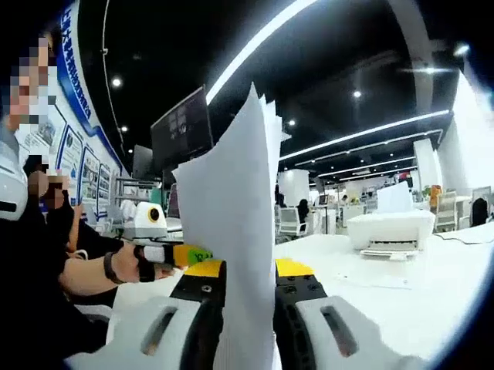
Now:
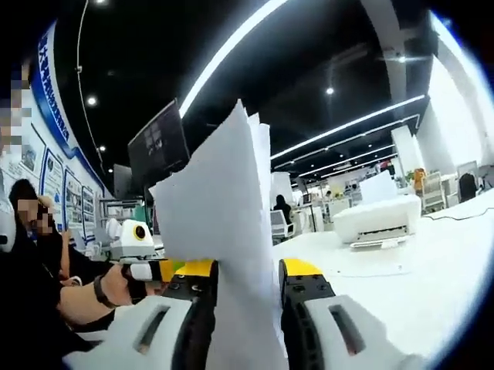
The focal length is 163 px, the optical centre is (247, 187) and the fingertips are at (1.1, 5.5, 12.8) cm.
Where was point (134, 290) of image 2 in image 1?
[143, 269]
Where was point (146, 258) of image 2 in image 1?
[158, 240]
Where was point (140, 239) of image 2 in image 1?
[154, 221]
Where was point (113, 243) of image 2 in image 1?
[127, 223]
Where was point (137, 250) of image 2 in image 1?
[149, 231]
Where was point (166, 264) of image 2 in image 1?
[180, 249]
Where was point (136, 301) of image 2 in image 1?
[143, 279]
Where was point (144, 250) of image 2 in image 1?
[156, 231]
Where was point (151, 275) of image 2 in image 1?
[164, 258]
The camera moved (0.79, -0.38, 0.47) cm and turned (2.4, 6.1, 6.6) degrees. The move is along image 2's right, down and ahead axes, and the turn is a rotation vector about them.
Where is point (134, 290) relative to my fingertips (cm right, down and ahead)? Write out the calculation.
Same point in image 1: (143, 269)
Lens distortion: too large to triangulate
Depth by eye ≈ 17.6 cm
Right of the camera ≈ -18.3 cm
Down from the camera ≈ 16.7 cm
From the fingertips = (right, down, depth) - fingertips = (-18.3, 16.7, 17.6) - (1.1, 5.5, 12.8) = (-19.4, 11.2, 4.8) cm
Between the fingers? no
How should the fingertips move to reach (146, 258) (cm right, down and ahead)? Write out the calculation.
Same point in image 1: (158, 240)
Lens distortion: too large to triangulate
Depth by eye ≈ 21.5 cm
Right of the camera ≈ -17.0 cm
Down from the camera ≈ 12.0 cm
From the fingertips = (right, down, depth) - fingertips = (-17.0, 12.0, 21.5) - (1.1, 5.5, 12.8) = (-18.1, 6.5, 8.7) cm
Between the fingers? no
